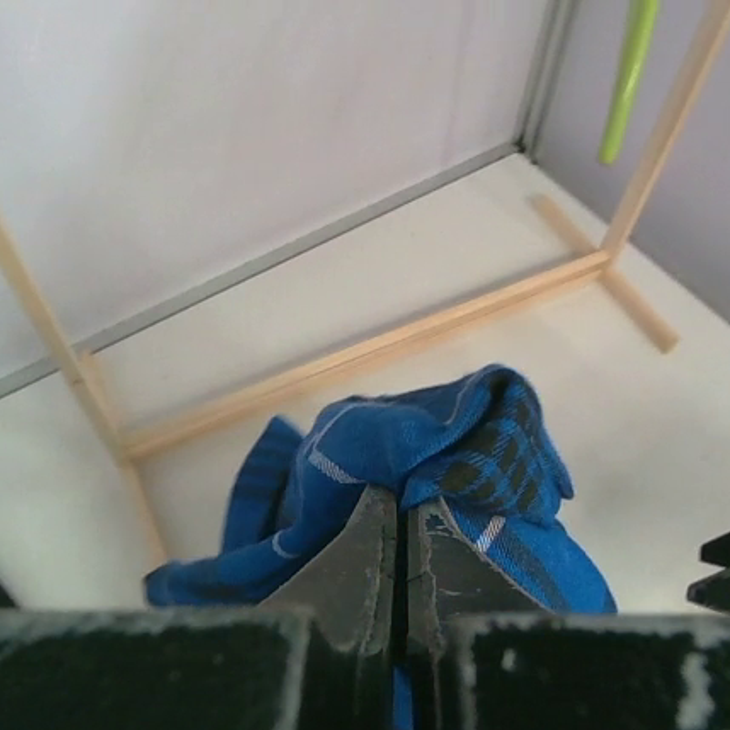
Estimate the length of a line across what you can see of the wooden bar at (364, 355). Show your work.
True size ≈ 58.5 cm
Edges: (126, 450), (606, 259)
Size in pixels = sqrt((606 - 126)^2 + (450 - 259)^2) = 517 px
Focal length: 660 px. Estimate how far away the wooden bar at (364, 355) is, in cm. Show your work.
Depth = focal length * true size / size in pixels = 660 * 58.5 / 517 = 74.7 cm
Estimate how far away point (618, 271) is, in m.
0.846
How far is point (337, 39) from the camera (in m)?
0.668
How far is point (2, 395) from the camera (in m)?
0.681
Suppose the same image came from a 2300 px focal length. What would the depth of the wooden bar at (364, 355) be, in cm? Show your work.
Depth = focal length * true size / size in pixels = 2300 * 58.5 / 517 = 260.3 cm
